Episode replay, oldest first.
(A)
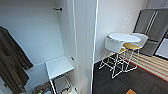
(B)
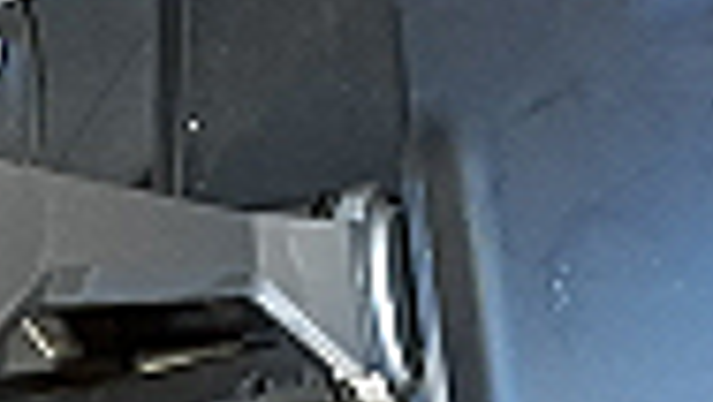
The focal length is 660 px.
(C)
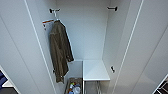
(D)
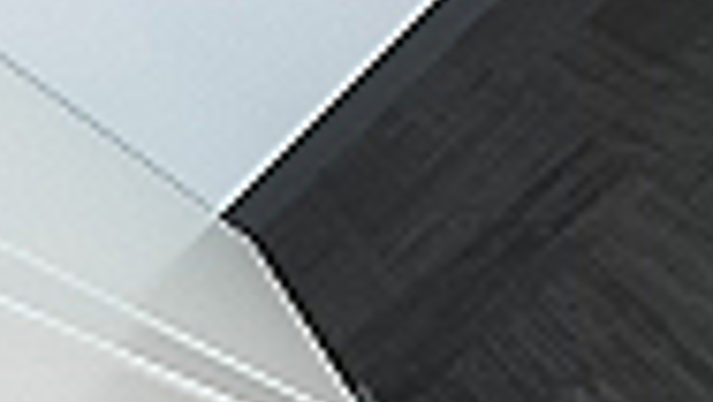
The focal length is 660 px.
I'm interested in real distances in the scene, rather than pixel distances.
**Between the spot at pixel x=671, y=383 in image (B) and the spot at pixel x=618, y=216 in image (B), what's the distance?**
~9.4 cm

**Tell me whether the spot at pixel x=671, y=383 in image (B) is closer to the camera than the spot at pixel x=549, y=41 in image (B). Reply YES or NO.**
YES

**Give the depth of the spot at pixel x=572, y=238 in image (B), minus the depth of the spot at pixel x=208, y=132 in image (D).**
-64.0 cm

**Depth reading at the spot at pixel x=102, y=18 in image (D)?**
~90.2 cm

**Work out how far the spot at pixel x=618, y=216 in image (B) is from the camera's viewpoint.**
~39.2 cm

